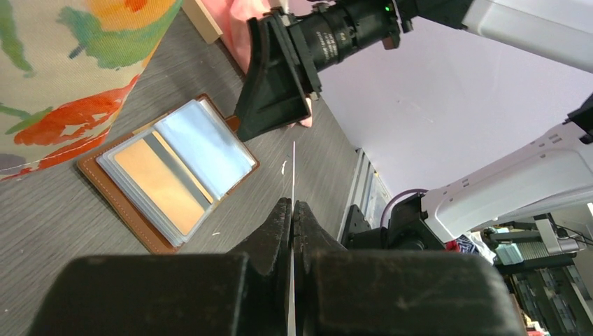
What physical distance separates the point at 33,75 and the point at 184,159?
0.211 m

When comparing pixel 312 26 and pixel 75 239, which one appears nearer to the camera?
pixel 75 239

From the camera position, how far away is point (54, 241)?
0.641 feet

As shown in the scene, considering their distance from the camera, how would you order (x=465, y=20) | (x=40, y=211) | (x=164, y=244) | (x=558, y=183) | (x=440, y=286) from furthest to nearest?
(x=558, y=183) > (x=465, y=20) > (x=164, y=244) > (x=40, y=211) > (x=440, y=286)

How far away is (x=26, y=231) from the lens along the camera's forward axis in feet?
0.610

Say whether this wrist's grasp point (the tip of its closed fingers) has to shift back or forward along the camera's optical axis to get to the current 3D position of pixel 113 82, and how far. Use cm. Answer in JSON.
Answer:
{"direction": "back", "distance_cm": 4.5}

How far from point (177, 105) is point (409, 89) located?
0.493 m

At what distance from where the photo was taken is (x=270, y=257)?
0.253 ft

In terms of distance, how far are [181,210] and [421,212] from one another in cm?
32.0

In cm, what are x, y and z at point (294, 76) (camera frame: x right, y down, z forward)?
(-0.2, -8.9, 28.7)

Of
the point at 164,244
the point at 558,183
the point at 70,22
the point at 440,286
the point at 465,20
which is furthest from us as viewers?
the point at 558,183

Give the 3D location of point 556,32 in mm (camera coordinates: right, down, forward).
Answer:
(234, -123, 268)

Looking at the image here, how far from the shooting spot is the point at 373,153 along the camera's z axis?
0.744 meters

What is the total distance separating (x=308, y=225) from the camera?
0.341 feet

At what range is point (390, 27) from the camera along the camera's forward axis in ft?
1.031

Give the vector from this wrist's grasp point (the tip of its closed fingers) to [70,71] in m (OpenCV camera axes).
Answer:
(-0.063, -0.046, -0.063)

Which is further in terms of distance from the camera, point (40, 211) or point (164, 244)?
point (164, 244)

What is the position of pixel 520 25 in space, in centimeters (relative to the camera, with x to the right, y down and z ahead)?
(20.4, -13.1, 27.2)

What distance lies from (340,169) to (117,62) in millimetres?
533

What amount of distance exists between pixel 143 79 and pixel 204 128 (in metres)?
0.075

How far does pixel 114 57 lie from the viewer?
9.1 cm

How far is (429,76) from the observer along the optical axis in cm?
61.3

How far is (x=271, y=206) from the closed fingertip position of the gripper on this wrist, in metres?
0.244

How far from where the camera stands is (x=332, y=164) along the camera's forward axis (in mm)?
583

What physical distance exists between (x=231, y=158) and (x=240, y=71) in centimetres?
17.9

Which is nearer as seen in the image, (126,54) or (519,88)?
(126,54)

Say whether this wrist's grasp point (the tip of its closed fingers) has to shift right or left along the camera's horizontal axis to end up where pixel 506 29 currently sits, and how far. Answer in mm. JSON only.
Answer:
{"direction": "right", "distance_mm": 197}
